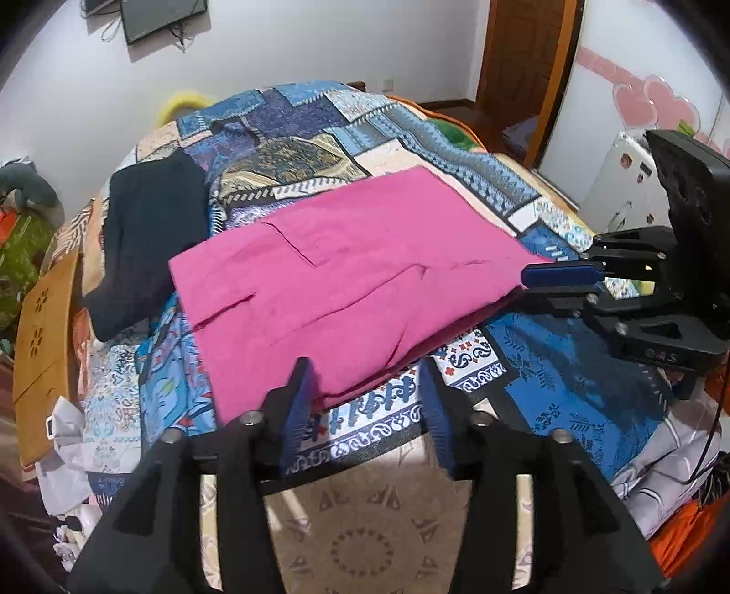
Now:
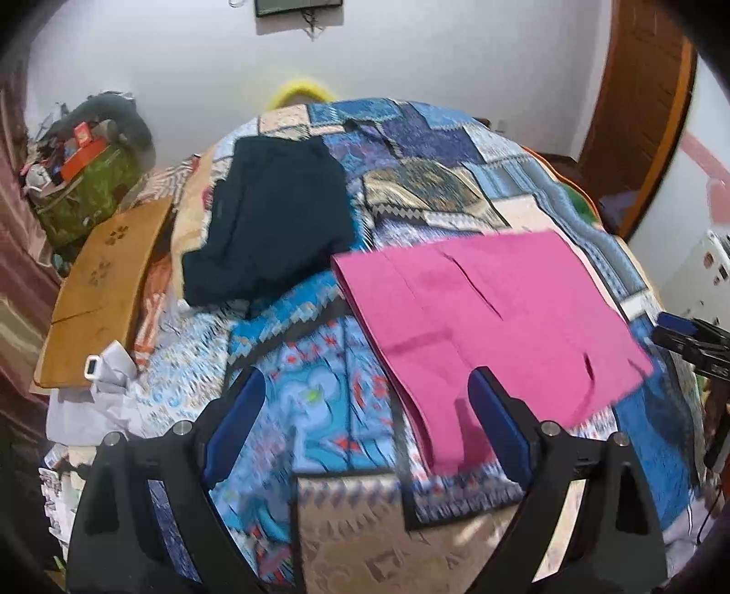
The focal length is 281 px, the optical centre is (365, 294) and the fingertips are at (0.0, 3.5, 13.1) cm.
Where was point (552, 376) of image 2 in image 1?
[365, 313]
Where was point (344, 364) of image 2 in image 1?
[181, 351]
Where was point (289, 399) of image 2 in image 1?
[156, 396]
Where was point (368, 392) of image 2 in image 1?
[195, 372]
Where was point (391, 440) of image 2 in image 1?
[210, 409]
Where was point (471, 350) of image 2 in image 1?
[271, 305]
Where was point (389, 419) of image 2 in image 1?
[208, 391]
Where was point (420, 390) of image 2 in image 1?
[217, 357]
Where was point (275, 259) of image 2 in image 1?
[149, 277]
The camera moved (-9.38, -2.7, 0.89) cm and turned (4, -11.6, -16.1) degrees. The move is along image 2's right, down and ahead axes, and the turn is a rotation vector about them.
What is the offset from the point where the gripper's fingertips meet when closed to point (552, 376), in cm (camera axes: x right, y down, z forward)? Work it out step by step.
In image 1: (365, 313)
Lens distortion: too large to triangulate
Depth ≈ 15.1 cm
Right of the camera ≈ 12.4 cm
Down from the camera ≈ 5.5 cm
From the fingertips = (right, down, depth) - fingertips = (12.4, 5.5, 15.1) - (0.0, 3.5, 13.1) = (12.4, 2.0, 2.0) cm
Between the fingers? no
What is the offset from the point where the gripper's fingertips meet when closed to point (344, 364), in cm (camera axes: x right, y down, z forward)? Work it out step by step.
In image 1: (181, 351)
Lens distortion: too large to triangulate
Depth ≈ 18.8 cm
Right of the camera ≈ -1.5 cm
Down from the camera ≈ 4.8 cm
From the fingertips = (right, down, depth) - fingertips = (-1.5, 4.8, 18.8) - (0.0, 3.5, 13.1) = (-1.5, 1.3, 5.7) cm
Between the fingers? no
